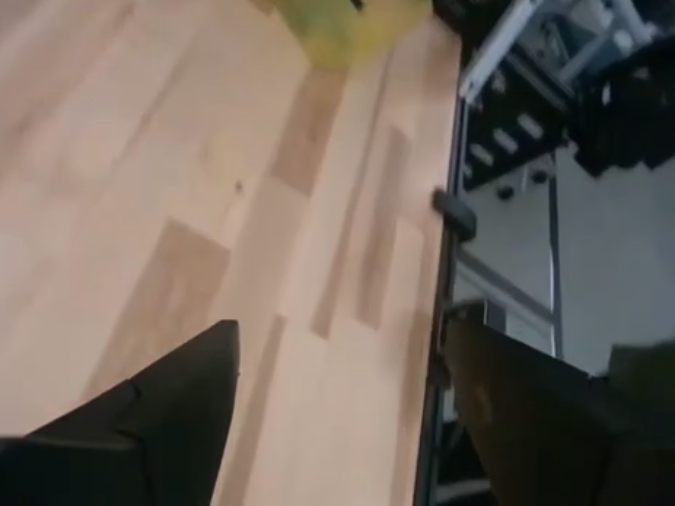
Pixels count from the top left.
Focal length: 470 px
<question>Forward gap along the tool axis between gripper tips and the yellow bin at (347, 16), in centimetres?</question>
<answer>34.2 cm</answer>
